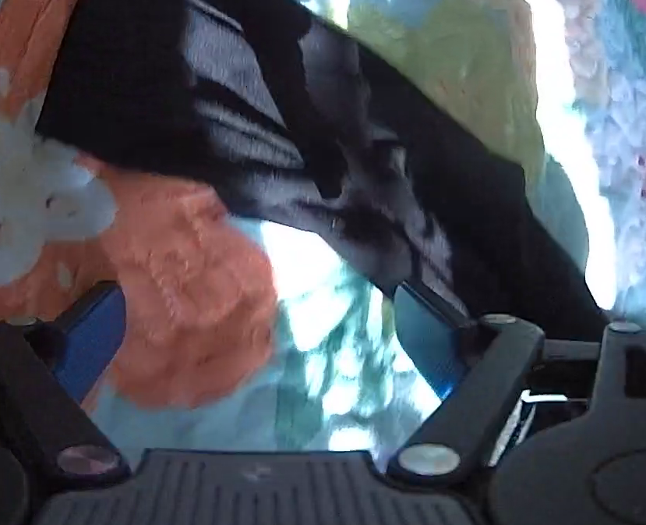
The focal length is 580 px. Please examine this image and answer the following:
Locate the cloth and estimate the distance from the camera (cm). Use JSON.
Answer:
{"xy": [248, 111], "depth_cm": 18.9}

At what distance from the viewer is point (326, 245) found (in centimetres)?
20.1

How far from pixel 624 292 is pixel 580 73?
125 millimetres

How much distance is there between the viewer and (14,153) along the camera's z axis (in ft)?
0.480

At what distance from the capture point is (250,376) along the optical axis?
181mm

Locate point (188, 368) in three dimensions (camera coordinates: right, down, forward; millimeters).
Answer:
(-39, 33, 171)

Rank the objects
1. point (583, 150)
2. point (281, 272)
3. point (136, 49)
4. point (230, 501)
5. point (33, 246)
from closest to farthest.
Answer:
1. point (230, 501)
2. point (33, 246)
3. point (136, 49)
4. point (281, 272)
5. point (583, 150)

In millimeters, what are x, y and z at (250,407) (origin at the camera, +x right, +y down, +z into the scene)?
(-22, 46, 179)

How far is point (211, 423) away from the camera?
0.172 m

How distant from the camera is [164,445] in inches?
6.45

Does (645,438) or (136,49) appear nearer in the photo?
(645,438)

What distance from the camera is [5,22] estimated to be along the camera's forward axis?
0.146m

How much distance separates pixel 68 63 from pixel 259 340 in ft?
0.343

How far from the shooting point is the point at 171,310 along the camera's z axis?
0.171 metres

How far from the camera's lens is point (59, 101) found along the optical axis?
0.154 metres

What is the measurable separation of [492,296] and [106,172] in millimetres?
157

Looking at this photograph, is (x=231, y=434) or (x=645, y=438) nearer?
(x=645, y=438)
